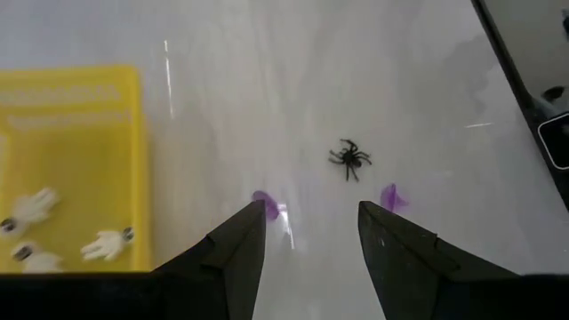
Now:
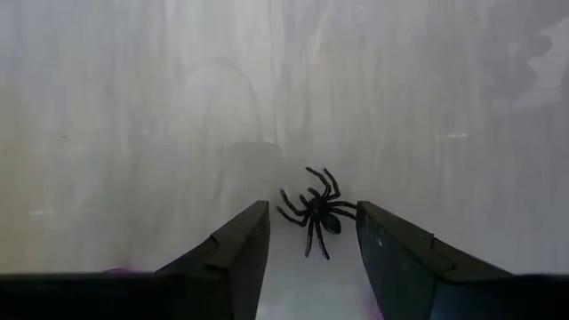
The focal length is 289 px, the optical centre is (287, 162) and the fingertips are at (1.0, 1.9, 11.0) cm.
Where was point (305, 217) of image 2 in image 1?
[343, 160]
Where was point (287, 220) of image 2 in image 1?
[334, 163]
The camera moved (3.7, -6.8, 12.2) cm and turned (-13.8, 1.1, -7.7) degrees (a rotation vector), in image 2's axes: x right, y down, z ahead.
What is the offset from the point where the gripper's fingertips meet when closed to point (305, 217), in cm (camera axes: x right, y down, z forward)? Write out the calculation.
Match in image 1: (343, 160)
Lens distortion: small
With the camera's turn undone = (343, 160) rotated by (13.8, -1.1, 7.7) degrees = (343, 97)
Disparity in y = 97 − 217 = -120 px
Pixels from centre = 97 − 162 = -65 px
Depth = (focal length × move down − pixels from centre × move ahead) ÷ disparity = (289 × (-6.8) − (-65) × 12.2) ÷ (-120) = (-1965.2 − (-793)) ÷ (-120) = -1172.2 ÷ (-120) = 9.8 cm
Right of the camera = (x − centre x) × depth ÷ focal length = (305 − 287) × 9.8 ÷ 289 = 0.6 cm
Down from the camera = (y − centre y) × depth ÷ focal length = (217 − 162) × 9.8 ÷ 289 = 1.9 cm
From the fingertips = (right, down, depth) − fingertips = (0.6, 1.9, 9.8) − (1.0, 1.9, 11.0) = (-0.4, 0.0, -1.2) cm
Would closing now pinch that exact spot? yes
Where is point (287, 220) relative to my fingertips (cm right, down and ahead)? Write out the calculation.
Match in image 1: (334, 163)
Lens distortion: small
With the camera's turn undone = (334, 163) rotated by (13.8, -1.1, 7.7) degrees = (334, 99)
Disparity in y = 99 − 220 = -121 px
Pixels from centre = 99 − 162 = -63 px
Depth = (focal length × move down − pixels from centre × move ahead) ÷ disparity = (289 × (-6.8) − (-63) × 12.2) ÷ (-121) = (-1965.2 − (-768.6)) ÷ (-121) = -1196.6 ÷ (-121) = 9.9 cm
Right of the camera = (x − centre x) × depth ÷ focal length = (287 − 287) × 9.9 ÷ 289 = 0.0 cm
Down from the camera = (y − centre y) × depth ÷ focal length = (220 − 162) × 9.9 ÷ 289 = 2.0 cm
From the fingertips = (right, down, depth) − fingertips = (0.0, 2.0, 9.9) − (1.0, 1.9, 11.0) = (-1.0, 0.1, -1.1) cm
Would closing now pinch that exact spot? yes
